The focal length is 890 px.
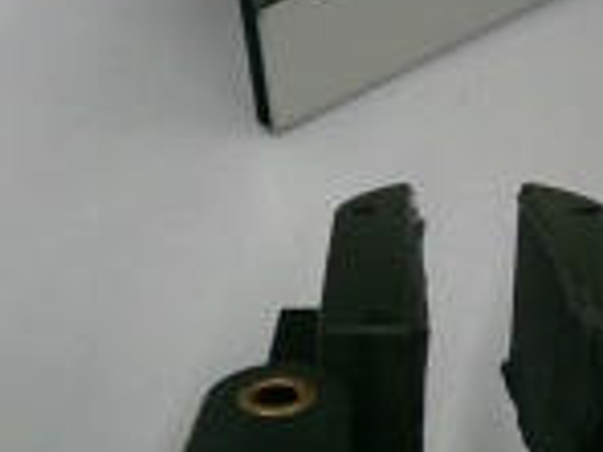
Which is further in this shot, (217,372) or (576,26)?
(576,26)

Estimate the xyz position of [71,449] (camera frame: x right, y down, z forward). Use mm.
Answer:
(-33, 33, 131)

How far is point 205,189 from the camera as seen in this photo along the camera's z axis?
6.09 inches

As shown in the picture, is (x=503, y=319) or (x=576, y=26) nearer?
(x=503, y=319)

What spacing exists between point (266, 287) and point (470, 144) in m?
0.046

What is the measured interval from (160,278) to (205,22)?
0.178ft

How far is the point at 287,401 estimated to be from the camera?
3.01 inches

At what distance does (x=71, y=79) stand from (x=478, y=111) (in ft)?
0.242

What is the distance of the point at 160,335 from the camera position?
0.141 metres

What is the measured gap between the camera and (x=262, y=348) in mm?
140

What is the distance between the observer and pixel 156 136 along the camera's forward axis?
0.160 meters

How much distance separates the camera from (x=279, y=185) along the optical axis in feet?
0.510

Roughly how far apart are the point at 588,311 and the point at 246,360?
70 millimetres

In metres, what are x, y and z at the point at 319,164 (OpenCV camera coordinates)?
(0.004, -0.010, 0.158)

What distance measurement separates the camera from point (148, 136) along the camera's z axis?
160 mm

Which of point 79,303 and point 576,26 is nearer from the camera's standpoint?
point 79,303

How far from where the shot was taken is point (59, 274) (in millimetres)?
146

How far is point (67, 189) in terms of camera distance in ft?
0.507

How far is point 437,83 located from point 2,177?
3.09 inches

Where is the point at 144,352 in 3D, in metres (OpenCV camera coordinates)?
(-0.024, 0.020, 0.139)
